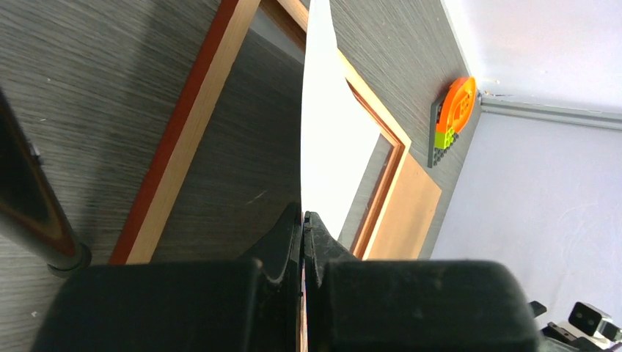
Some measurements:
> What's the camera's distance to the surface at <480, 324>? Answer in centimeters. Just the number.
3.0
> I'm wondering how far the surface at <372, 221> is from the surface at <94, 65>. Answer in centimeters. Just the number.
37.0
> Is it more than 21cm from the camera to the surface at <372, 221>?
yes
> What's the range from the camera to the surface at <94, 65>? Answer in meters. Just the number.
0.162
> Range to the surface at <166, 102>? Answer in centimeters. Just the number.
19.5
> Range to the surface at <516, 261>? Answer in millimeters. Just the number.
751
